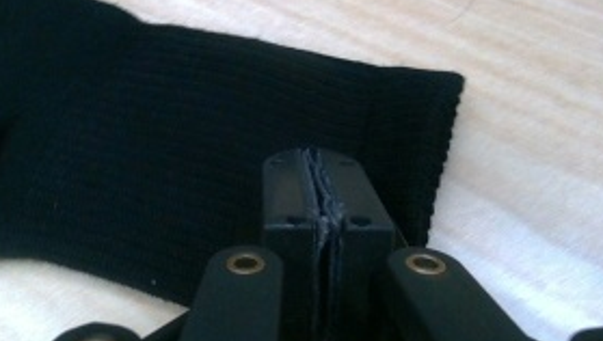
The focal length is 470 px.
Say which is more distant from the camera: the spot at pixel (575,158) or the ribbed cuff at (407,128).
spot at pixel (575,158)
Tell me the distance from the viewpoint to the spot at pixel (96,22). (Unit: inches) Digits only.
5.0
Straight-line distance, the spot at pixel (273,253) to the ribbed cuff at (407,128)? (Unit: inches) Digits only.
1.7
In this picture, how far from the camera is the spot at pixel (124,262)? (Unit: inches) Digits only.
3.5
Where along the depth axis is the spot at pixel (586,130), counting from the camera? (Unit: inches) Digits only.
5.0
